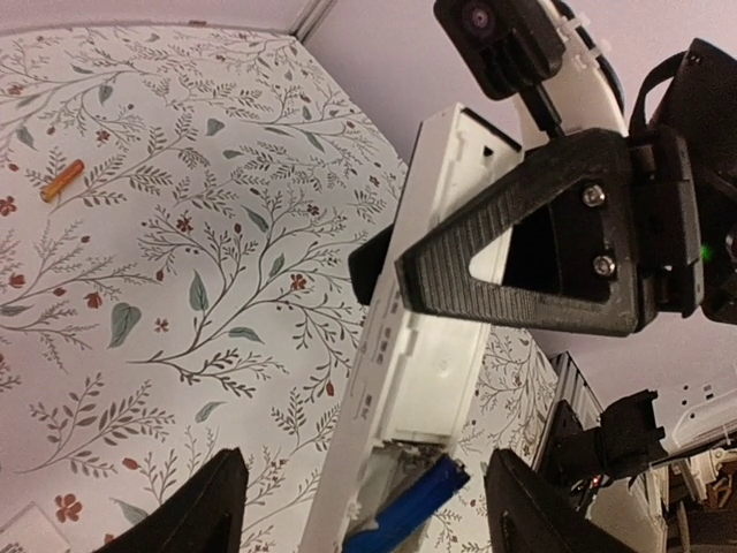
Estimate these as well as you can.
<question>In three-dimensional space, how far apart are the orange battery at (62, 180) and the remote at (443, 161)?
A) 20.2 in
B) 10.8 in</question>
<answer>B) 10.8 in</answer>
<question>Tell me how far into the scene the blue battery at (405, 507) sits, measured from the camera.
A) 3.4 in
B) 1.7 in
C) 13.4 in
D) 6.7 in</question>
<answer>A) 3.4 in</answer>
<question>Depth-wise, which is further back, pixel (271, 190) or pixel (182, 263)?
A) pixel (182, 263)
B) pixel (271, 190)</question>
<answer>B) pixel (271, 190)</answer>
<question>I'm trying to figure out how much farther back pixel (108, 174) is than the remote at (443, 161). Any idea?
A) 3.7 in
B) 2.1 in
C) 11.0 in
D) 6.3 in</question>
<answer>D) 6.3 in</answer>
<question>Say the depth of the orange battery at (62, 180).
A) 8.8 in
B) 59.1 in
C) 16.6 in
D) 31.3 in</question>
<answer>A) 8.8 in</answer>
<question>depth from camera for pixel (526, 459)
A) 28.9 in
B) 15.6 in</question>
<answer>B) 15.6 in</answer>
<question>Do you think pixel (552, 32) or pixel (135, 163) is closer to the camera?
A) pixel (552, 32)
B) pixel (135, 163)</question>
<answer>A) pixel (552, 32)</answer>
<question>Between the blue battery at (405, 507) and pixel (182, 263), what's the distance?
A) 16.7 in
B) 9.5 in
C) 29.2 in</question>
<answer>B) 9.5 in</answer>
